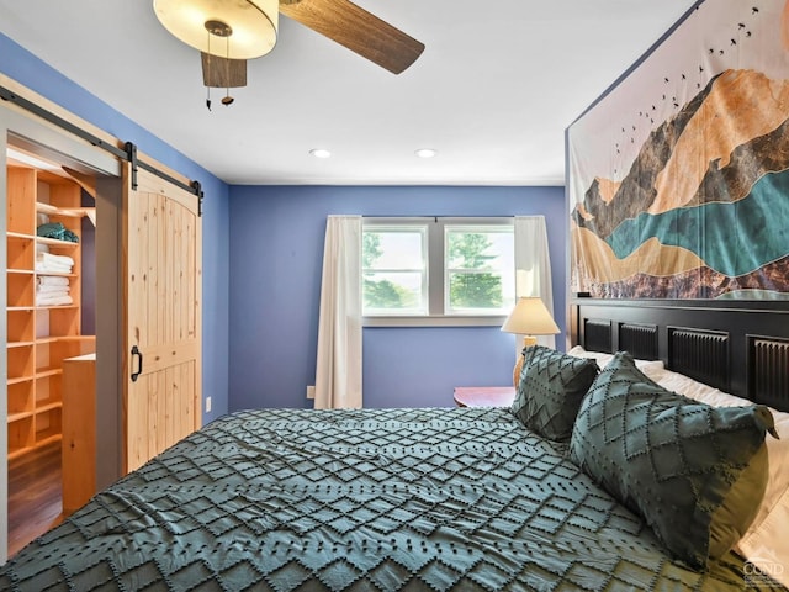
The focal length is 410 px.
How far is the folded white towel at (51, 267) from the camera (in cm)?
395.3
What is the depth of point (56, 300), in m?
4.031
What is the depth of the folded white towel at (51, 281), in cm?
405.5
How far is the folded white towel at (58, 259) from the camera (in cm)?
401.6
